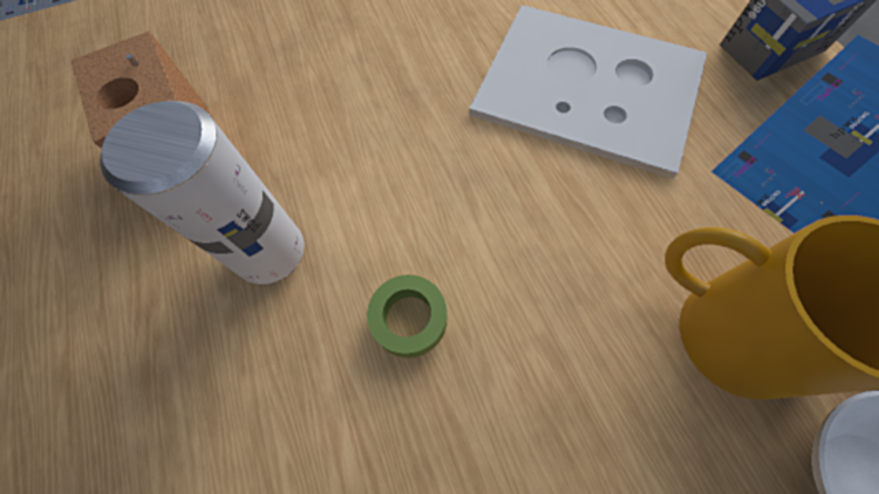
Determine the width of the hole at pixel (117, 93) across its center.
approximately 0.03 metres
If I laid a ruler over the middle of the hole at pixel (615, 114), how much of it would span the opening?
approximately 0.02 metres
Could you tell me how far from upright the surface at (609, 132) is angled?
approximately 90 deg
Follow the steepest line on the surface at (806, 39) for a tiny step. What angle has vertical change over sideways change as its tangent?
approximately 90 deg
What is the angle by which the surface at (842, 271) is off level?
approximately 90 deg
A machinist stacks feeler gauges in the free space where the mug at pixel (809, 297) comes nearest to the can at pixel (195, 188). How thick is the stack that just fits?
approximately 0.24 metres
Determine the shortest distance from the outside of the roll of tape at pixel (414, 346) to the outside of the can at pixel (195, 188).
approximately 0.07 metres
